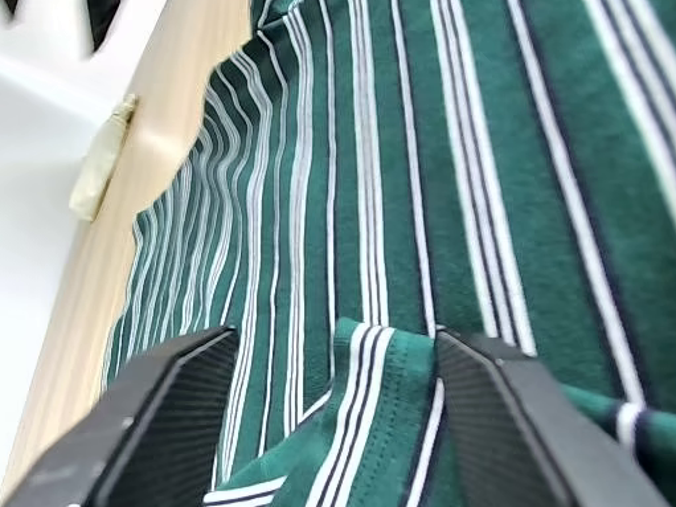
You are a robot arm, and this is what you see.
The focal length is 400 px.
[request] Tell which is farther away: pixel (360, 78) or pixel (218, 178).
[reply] pixel (218, 178)
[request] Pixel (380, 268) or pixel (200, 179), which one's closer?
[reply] pixel (380, 268)
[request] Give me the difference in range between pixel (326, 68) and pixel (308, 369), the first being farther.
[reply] 2.3in
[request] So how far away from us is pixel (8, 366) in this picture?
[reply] 24.3in
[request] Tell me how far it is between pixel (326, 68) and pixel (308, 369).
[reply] 5.8in
